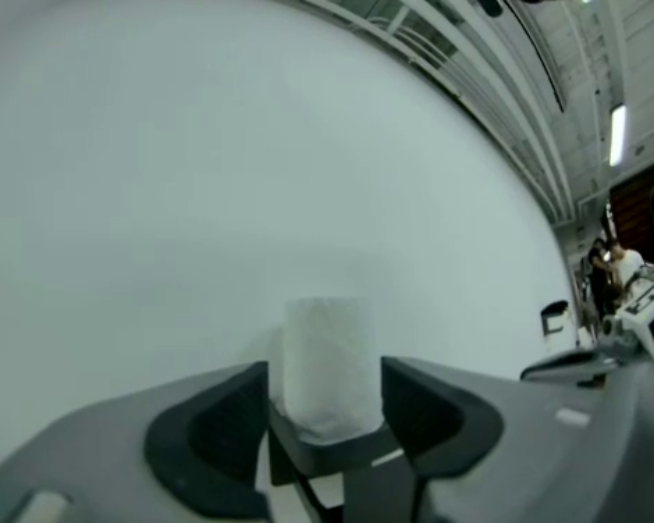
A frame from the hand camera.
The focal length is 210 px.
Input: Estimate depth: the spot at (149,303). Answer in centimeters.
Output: about 16.6 centimeters
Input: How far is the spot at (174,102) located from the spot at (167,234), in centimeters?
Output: about 23.6 centimeters
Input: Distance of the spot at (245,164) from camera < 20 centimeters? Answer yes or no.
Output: no
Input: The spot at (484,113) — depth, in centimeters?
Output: about 132.2 centimeters
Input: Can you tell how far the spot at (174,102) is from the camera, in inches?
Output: about 9.2 inches
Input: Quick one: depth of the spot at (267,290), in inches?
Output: about 9.4 inches
